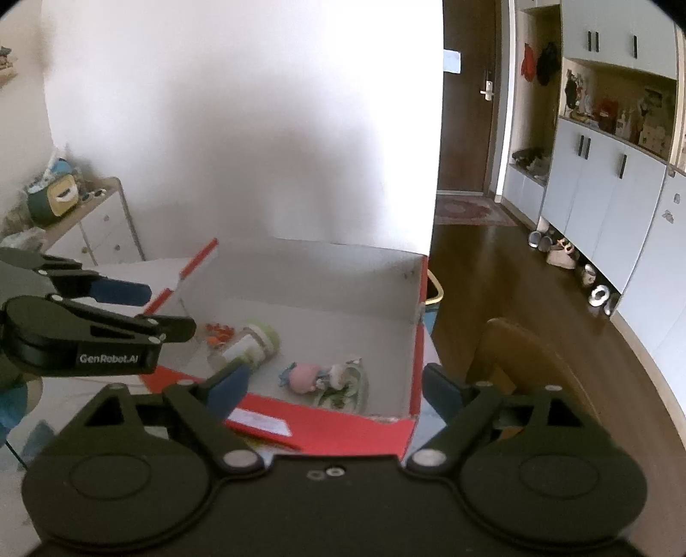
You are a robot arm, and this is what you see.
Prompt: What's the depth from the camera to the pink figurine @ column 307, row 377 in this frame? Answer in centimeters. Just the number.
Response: 30.9

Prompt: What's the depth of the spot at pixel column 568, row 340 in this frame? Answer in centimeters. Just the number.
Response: 125.5

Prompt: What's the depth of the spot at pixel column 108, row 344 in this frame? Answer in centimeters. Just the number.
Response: 11.4

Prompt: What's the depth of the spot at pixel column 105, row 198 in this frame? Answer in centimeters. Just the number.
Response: 91.6

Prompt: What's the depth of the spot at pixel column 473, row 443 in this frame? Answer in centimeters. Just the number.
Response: 6.9

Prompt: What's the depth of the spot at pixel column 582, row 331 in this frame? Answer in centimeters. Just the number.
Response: 128.9

